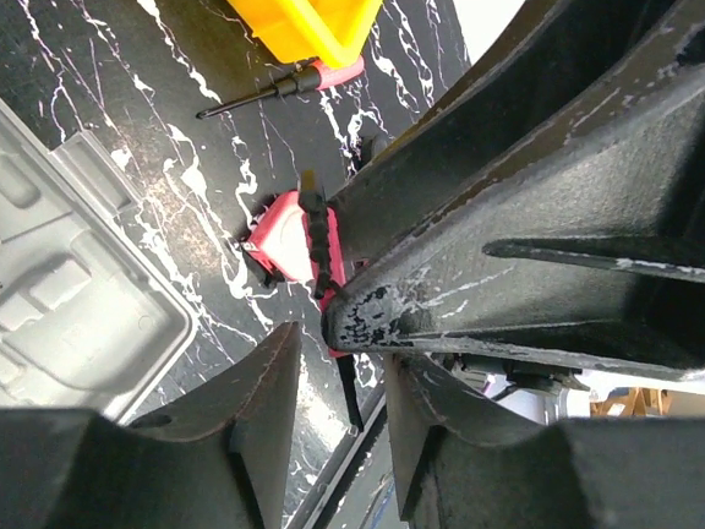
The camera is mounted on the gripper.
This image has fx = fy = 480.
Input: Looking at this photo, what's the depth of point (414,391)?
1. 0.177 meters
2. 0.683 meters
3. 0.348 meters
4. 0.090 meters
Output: 4
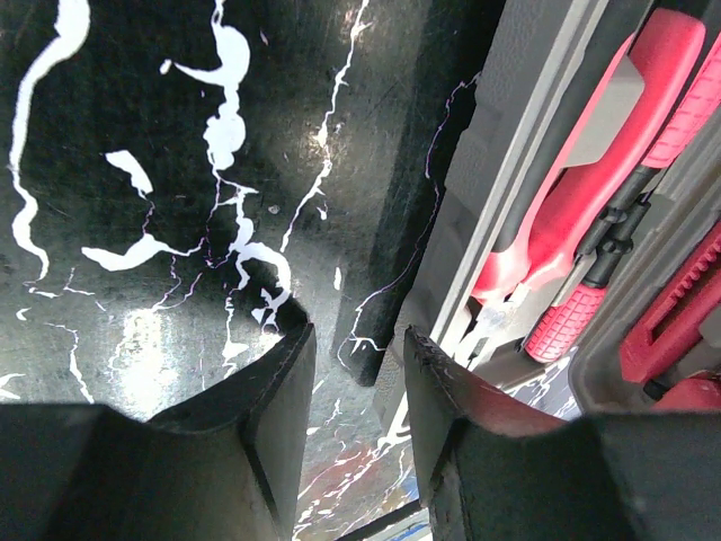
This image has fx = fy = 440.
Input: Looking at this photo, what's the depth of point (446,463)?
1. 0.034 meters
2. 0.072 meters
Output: 2
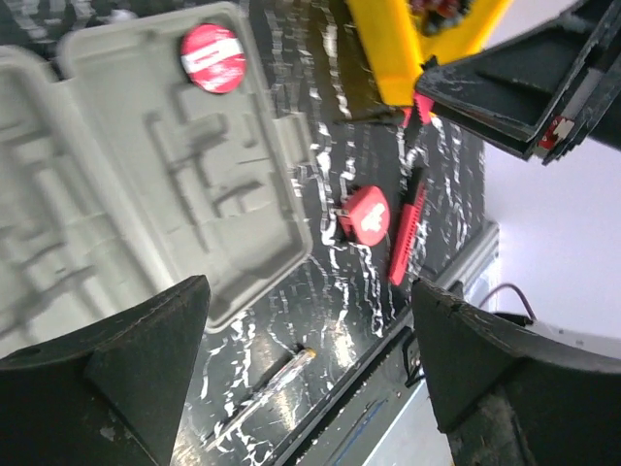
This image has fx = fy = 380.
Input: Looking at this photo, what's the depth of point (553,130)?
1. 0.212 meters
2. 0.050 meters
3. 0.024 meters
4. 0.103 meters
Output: 1
